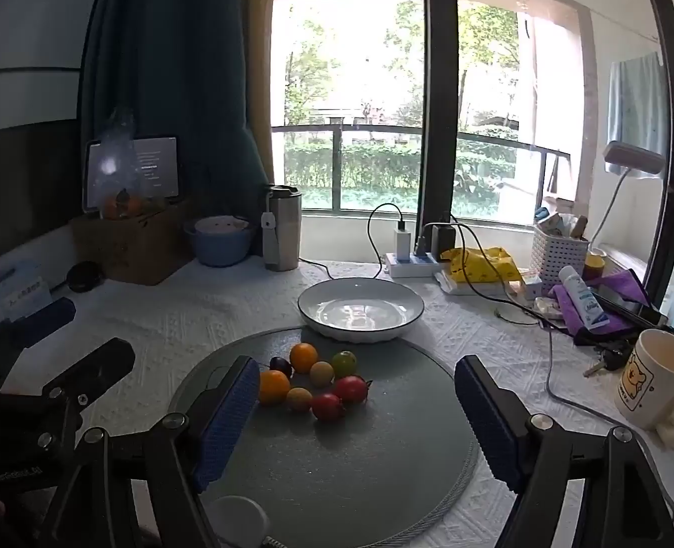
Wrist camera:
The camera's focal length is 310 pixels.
What distance is there between the surface at [378, 450] and the surface at [244, 469]?
(A) 116 millimetres (B) 64 millimetres
(A)
What distance is there between the surface at [236, 65] and the surface at [590, 125]?
(A) 3789 millimetres (B) 2176 millimetres
(B)
What distance is there between the surface at [236, 192] and the surface at [320, 308]?
(A) 187 millimetres (B) 662 millimetres (C) 352 millimetres (D) 1246 millimetres
(C)
Which has more distance from the camera: the surface at [236, 192] or the surface at [590, 125]?
(A) the surface at [590, 125] (B) the surface at [236, 192]
(A)
Distance of the surface at [244, 469] from the lens?
(A) 211 millimetres (B) 111 millimetres (C) 59 millimetres (D) 31 millimetres
(A)
I'm checking: the surface at [378, 450] further than 400 millimetres from the camera?
(A) Yes (B) No
(B)
Which one is closer to the lens, the surface at [320, 308] or the surface at [159, 247], in this image?
(A) the surface at [159, 247] (B) the surface at [320, 308]
(B)
For this image, determine the depth of the surface at [236, 65].
(A) 460 millimetres (B) 760 millimetres
(A)
